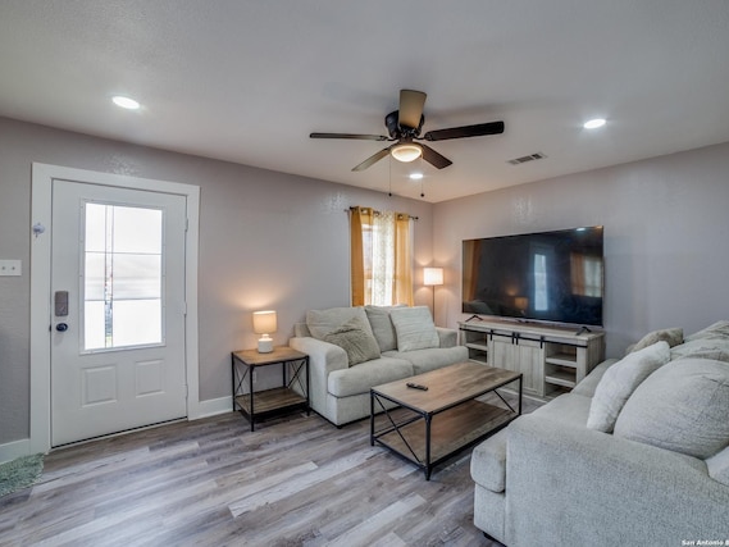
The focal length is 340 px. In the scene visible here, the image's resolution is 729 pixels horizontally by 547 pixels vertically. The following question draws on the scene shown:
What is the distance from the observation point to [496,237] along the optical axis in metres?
4.25

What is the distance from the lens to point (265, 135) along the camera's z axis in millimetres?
2845

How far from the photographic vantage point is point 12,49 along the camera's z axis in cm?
182

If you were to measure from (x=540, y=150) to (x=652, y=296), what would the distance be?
5.94 feet

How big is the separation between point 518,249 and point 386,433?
2.59 meters

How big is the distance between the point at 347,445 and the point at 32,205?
9.82 feet

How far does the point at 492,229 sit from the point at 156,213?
381cm

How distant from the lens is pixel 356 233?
14.3ft

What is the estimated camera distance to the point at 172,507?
2.06 meters

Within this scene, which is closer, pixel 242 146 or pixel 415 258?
pixel 242 146

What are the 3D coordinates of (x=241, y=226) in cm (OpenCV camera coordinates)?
(-125, -49, 359)

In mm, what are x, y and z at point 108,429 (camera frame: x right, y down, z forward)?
(-2119, 1300, 2970)

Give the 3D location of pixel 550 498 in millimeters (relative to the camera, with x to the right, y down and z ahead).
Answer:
(774, 935, 1384)

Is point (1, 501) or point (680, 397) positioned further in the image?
point (1, 501)

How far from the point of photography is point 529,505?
1.46 metres

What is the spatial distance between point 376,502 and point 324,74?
252 cm

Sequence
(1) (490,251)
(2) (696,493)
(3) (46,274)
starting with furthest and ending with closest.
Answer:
(1) (490,251)
(3) (46,274)
(2) (696,493)

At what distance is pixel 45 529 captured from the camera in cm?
192

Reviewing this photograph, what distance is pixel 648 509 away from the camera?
1.13 m

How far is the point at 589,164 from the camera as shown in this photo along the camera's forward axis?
11.3ft

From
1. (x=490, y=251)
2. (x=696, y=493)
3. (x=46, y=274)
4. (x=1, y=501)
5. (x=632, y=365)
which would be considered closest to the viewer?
(x=696, y=493)

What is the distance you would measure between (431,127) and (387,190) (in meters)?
1.99
